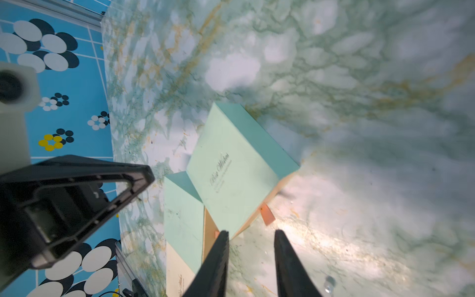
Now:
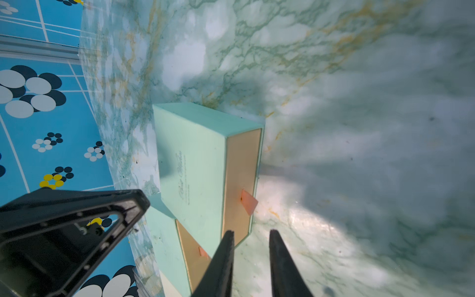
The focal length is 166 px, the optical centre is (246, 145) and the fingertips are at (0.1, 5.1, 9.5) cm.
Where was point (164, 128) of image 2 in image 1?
[213, 128]
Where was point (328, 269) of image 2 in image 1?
[333, 263]
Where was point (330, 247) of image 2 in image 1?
[339, 245]
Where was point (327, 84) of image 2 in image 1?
[364, 126]
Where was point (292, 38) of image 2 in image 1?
[343, 85]
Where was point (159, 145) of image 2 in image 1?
[203, 138]
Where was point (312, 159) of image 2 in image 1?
[338, 177]
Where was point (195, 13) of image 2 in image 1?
[257, 35]
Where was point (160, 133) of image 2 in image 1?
[207, 128]
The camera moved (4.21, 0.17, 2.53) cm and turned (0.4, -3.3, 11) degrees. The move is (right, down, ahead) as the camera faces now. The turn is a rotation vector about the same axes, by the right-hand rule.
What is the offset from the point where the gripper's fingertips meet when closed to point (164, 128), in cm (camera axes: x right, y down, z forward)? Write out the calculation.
In image 1: (213, 128)
Lens distortion: small
Without the rotation = (213, 128) rotated by (-0.4, 3.3, -11) degrees = (220, 135)
Disparity in x = 220 - 164 = 56 px
Pixels from centre = 220 - 246 = -26 px
Depth = (focal length · move right - pixels from centre · move ahead) / disparity = (166 · 4.21 - (-26) · 2.53) / 56 = (698.86 - (-65.78)) / 56 = 764.64 / 56 = 13.7 cm
Right of the camera = (x - centre x) · depth / focal length = (164 - 246) · 13.7 / 166 = -6.8 cm
Down from the camera = (y - centre y) · depth / focal length = (128 - 145) · 13.7 / 166 = -1.4 cm
From the fingertips = (right, down, depth) - fingertips = (-6.8, -1.4, 13.7) - (0.1, 5.1, 9.5) = (-6.9, -6.5, 4.2) cm
Between the fingers? no
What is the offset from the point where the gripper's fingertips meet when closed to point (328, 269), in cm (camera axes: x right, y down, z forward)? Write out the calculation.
In image 1: (333, 263)
Lens distortion: small
Without the rotation = (333, 263) rotated by (-0.4, 3.3, -11) degrees = (368, 249)
Disparity in x = 368 - 328 = 40 px
Pixels from centre = 368 - 246 = 122 px
Depth = (focal length · move right - pixels from centre · move ahead) / disparity = (166 · 4.21 - 122 · 2.53) / 40 = (698.86 - 308.66) / 40 = 390.2 / 40 = 9.8 cm
Right of the camera ≈ 4.8 cm
Down from the camera ≈ 6.8 cm
From the fingertips = (right, down, depth) - fingertips = (4.8, 6.8, 9.8) - (0.1, 5.1, 9.5) = (4.7, 1.7, 0.3) cm
Between the fingers? maybe
